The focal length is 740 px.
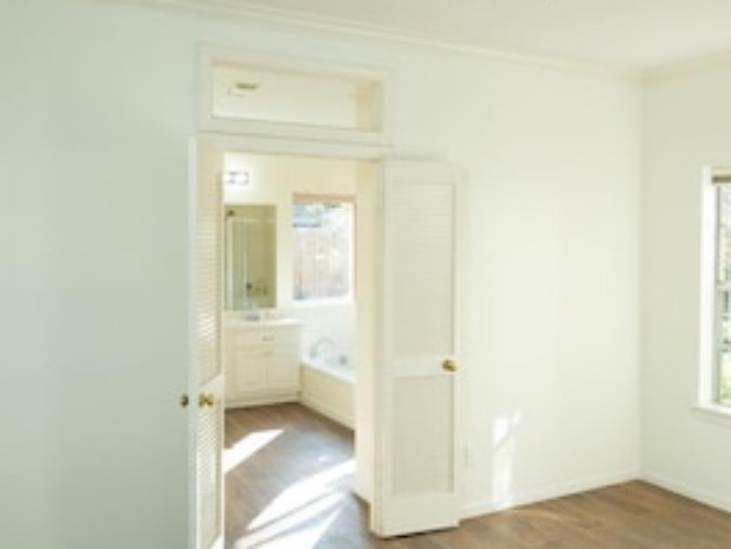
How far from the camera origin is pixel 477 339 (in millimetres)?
4343

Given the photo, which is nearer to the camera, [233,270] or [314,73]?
[314,73]

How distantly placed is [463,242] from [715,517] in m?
2.18

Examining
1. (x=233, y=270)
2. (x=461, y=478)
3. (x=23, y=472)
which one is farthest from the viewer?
(x=233, y=270)

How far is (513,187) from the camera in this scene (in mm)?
4400

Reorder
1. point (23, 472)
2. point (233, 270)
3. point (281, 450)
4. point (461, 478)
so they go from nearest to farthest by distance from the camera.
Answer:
point (23, 472) < point (461, 478) < point (281, 450) < point (233, 270)

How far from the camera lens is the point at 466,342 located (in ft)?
13.9

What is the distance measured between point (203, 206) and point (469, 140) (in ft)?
5.43

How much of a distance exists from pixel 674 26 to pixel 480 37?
1.00 m

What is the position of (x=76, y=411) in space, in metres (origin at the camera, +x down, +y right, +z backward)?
(0.60, -1.25, -3.40)

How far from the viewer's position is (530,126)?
443 cm

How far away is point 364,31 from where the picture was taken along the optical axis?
12.7ft

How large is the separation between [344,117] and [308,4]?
2378 mm

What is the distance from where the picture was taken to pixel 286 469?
5.29m

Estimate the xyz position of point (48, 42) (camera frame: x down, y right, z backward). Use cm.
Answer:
(-99, -133, -329)

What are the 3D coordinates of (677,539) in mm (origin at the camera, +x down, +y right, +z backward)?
(1426, 1694, -3892)

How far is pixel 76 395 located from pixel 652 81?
12.5 ft

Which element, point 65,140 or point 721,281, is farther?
point 721,281

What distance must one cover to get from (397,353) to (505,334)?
0.78 meters

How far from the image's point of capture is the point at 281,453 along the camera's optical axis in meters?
5.70

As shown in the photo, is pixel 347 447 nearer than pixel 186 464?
No

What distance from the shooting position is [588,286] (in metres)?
4.66

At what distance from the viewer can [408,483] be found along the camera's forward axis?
4087 mm
